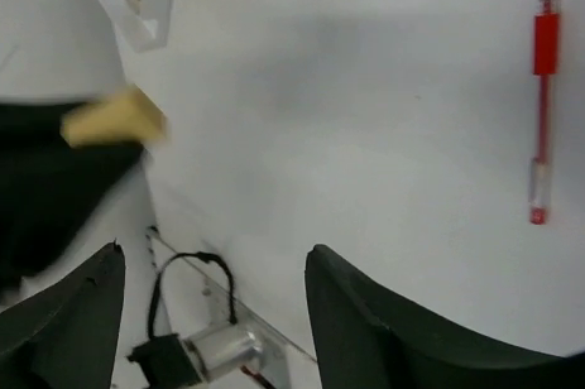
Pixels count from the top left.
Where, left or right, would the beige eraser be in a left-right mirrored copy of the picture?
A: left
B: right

B

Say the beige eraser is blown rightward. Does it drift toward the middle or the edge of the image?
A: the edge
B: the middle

B

